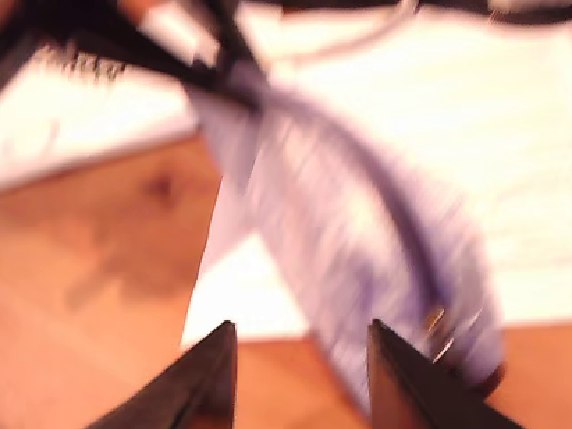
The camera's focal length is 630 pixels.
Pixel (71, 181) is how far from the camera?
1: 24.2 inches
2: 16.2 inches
2
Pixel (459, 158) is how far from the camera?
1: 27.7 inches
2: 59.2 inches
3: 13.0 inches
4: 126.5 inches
3
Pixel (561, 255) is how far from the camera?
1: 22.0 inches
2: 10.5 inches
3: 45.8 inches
2
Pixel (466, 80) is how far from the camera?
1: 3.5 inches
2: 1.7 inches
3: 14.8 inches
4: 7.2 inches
3
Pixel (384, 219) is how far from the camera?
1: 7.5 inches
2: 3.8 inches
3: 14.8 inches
1
